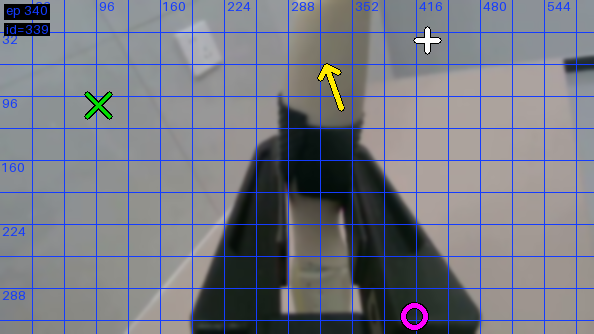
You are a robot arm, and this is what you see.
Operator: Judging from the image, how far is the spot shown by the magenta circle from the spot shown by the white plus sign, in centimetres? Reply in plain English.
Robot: The distance is about 199.1 centimeters.
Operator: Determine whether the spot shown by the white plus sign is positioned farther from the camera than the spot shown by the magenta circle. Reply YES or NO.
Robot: YES
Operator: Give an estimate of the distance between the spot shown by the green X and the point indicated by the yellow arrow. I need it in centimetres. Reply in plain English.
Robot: ~54.0 centimeters
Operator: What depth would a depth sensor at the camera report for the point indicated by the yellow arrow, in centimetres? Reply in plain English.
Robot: 7.5 centimeters, roughly.
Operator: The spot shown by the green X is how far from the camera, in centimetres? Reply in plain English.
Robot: Looks like 51.3 centimeters.
